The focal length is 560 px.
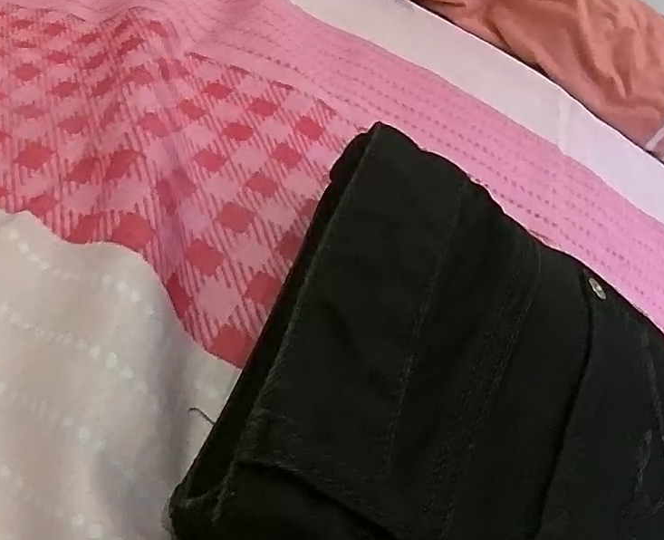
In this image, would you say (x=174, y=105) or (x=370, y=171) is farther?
(x=174, y=105)

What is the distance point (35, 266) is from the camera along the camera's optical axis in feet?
0.523

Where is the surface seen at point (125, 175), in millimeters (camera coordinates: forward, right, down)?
(179, -69, -35)

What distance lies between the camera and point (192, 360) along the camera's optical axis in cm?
16.0

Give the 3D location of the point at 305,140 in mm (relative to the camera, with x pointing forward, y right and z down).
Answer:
(257, -12, -61)

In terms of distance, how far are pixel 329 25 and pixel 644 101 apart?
0.998 ft

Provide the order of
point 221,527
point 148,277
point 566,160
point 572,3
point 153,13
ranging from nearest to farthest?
point 221,527, point 148,277, point 153,13, point 566,160, point 572,3

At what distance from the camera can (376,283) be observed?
147 millimetres

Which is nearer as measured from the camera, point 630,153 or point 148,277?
point 148,277

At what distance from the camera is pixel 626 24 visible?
458 millimetres

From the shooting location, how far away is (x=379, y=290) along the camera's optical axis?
146mm

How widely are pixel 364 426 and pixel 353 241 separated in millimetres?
52

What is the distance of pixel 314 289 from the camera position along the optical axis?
0.137 metres

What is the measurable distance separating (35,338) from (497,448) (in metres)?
0.133

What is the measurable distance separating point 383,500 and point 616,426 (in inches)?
3.93

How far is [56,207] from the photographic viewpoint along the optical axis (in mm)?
180

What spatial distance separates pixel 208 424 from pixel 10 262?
84 millimetres

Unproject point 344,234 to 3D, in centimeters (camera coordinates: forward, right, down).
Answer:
(15.1, 0.3, -1.0)

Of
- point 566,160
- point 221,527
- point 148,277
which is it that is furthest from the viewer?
point 566,160

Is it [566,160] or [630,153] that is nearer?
[566,160]

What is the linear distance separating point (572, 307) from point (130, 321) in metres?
0.142

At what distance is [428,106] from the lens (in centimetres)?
33.5

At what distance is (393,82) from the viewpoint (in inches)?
13.42
